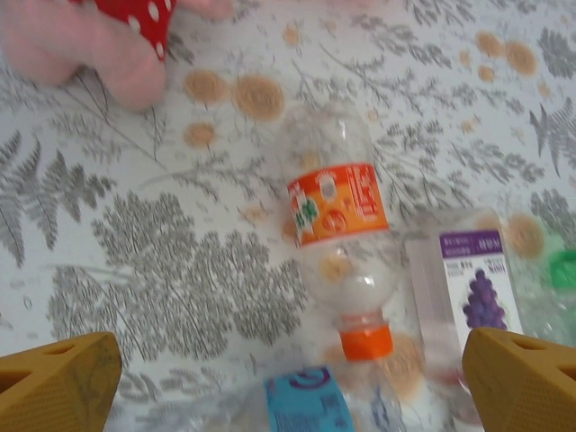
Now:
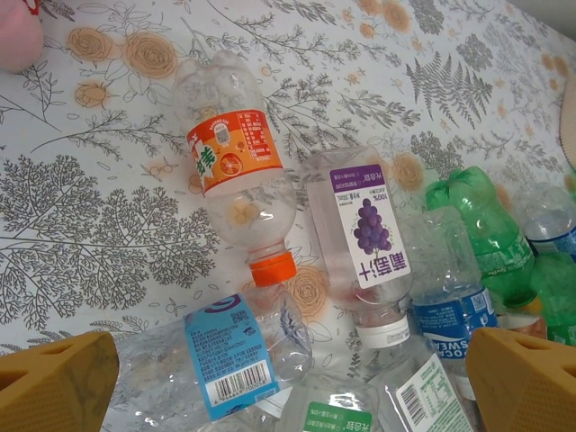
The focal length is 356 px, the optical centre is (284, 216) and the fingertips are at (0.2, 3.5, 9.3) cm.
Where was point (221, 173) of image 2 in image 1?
[322, 229]
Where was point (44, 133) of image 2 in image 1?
[152, 171]
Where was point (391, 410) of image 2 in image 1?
out of view
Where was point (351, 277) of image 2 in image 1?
[454, 358]
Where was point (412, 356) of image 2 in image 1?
out of view
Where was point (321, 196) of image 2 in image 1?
[425, 257]
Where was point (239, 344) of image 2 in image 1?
out of view
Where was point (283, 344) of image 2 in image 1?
out of view
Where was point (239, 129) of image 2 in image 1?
[347, 184]
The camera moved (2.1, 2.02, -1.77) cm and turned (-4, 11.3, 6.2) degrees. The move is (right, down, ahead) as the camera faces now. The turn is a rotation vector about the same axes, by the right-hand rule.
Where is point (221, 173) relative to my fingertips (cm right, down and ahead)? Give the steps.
Match in image 1: (322, 229)
Lens distortion: small
Corrected for the turn = (322, 229) rotated by (4, -11.3, -6.2) degrees = (251, 204)
Parallax in y = 204 - 173 = 31 px
Pixels from centre = 204 - 216 = -12 px
Depth = (focal length * move down - pixels from centre * move ahead) / parallax = (356 * 2.02 - (-12) * (-1.77)) / 31 = (719.12 - 21.24) / 31 = 697.88 / 31 = 22.5 cm
Right of the camera = (x - centre x) * depth / focal length = (221 - 284) * 22.5 / 356 = -4.0 cm
Down from the camera = (y - centre y) * depth / focal length = (173 - 216) * 22.5 / 356 = -2.7 cm
From the fingertips = (right, down, depth) - fingertips = (-4.0, -2.7, 22.5) - (0.2, 3.5, 9.3) = (-4.2, -6.2, 13.2) cm
Between the fingers? no
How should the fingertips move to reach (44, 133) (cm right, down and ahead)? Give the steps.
Match in image 1: (152, 171)
Lens distortion: small
Corrected for the turn = (152, 171) rotated by (4, -11.3, -6.2) degrees = (56, 160)
Parallax in y = 160 - 133 = 27 px
Pixels from centre = 160 - 216 = -56 px
Depth = (focal length * move down - pixels from centre * move ahead) / parallax = (356 * 2.02 - (-56) * (-1.77)) / 27 = (719.12 - 99.12) / 27 = 620 / 27 = 23.0 cm
Right of the camera ≈ -15.7 cm
Down from the camera ≈ -5.4 cm
From the fingertips = (right, down, depth) - fingertips = (-15.7, -5.4, 23.0) - (0.2, 3.5, 9.3) = (-15.9, -8.9, 13.7) cm
Between the fingers? no
